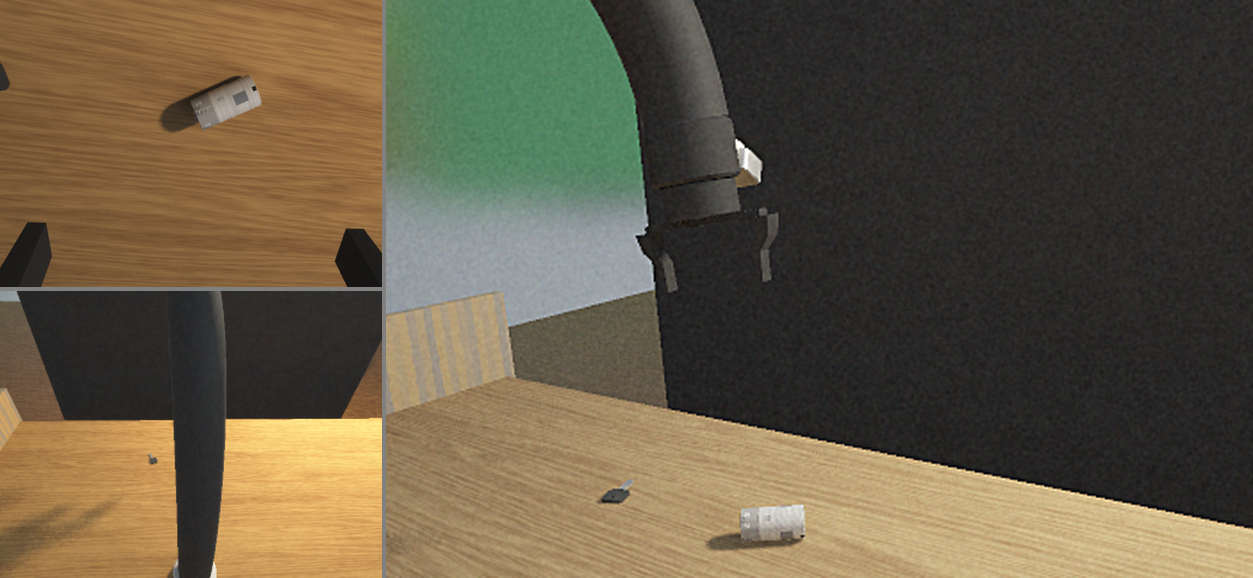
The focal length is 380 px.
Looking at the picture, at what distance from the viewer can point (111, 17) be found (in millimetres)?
266

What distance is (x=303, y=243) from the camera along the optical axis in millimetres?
419

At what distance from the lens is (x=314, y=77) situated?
318 mm

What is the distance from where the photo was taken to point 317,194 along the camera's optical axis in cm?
38.6

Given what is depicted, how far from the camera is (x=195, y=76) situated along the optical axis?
30.0 centimetres

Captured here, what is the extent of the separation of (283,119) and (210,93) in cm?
7.8

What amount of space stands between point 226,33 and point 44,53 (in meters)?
0.14

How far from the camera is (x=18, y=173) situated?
31.8cm

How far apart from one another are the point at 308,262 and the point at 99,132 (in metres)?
0.28

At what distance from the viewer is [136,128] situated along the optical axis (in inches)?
12.39

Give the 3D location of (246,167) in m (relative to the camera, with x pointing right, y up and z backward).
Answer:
(0.051, -0.022, -0.354)

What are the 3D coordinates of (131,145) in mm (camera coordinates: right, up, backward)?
(-51, -2, -322)

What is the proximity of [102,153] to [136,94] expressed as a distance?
62 millimetres

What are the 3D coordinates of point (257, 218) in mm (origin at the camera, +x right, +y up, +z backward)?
(67, -77, -390)

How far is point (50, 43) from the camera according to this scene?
26.8cm

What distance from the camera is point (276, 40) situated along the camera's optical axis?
0.30 metres

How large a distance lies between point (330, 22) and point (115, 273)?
314 millimetres
